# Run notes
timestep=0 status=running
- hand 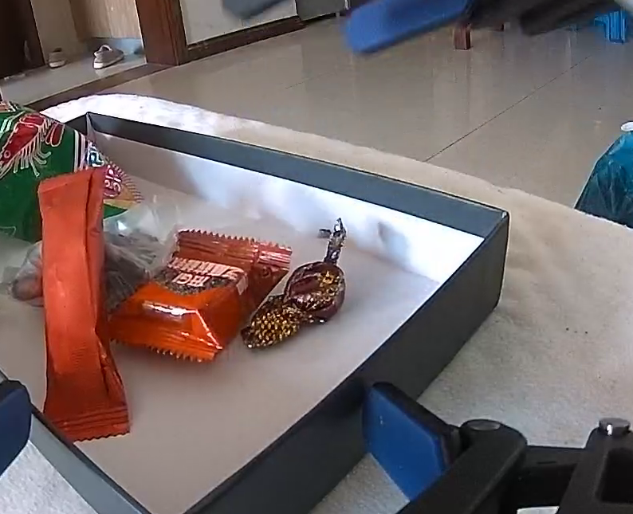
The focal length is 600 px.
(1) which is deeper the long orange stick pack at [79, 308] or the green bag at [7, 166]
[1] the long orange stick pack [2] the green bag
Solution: [2] the green bag
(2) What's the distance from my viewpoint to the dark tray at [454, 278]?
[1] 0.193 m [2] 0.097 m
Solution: [1] 0.193 m
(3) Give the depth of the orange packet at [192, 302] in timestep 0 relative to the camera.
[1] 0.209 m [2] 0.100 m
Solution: [1] 0.209 m
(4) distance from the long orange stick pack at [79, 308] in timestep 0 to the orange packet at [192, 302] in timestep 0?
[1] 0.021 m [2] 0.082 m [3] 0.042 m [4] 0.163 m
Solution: [3] 0.042 m
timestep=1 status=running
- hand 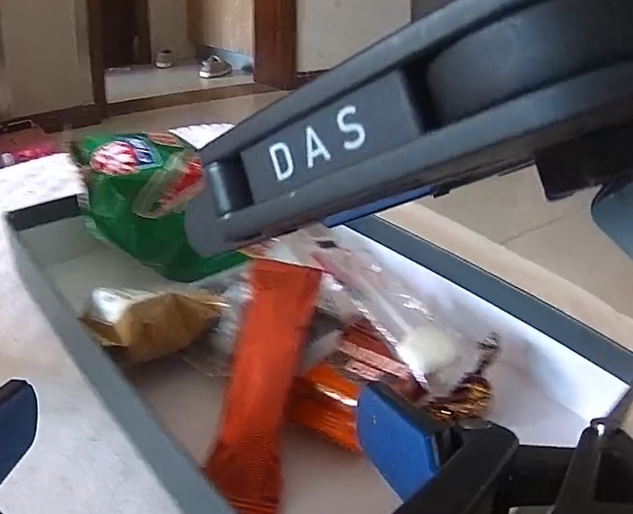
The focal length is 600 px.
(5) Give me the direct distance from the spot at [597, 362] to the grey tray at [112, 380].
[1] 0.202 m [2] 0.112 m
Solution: [1] 0.202 m
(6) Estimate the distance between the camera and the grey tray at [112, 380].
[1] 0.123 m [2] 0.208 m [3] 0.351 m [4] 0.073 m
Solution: [2] 0.208 m
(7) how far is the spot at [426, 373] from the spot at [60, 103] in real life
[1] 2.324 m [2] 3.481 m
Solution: [1] 2.324 m
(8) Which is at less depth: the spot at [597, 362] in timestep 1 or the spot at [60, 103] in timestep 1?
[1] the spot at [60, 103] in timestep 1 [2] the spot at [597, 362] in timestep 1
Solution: [2] the spot at [597, 362] in timestep 1
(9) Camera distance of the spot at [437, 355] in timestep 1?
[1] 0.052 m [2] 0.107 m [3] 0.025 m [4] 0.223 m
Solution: [4] 0.223 m
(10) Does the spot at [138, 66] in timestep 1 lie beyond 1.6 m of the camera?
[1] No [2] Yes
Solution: [2] Yes
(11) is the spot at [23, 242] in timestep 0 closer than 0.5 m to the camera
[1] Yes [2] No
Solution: [1] Yes
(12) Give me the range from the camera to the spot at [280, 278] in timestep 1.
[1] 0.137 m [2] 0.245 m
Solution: [2] 0.245 m
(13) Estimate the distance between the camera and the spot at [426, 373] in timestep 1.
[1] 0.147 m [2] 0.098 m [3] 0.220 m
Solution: [3] 0.220 m
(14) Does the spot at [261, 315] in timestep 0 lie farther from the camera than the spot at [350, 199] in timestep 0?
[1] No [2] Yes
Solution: [1] No
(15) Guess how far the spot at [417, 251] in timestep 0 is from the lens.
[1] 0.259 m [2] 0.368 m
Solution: [1] 0.259 m
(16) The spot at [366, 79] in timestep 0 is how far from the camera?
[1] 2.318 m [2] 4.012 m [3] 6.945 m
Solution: [1] 2.318 m
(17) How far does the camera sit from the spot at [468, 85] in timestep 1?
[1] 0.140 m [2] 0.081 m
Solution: [2] 0.081 m
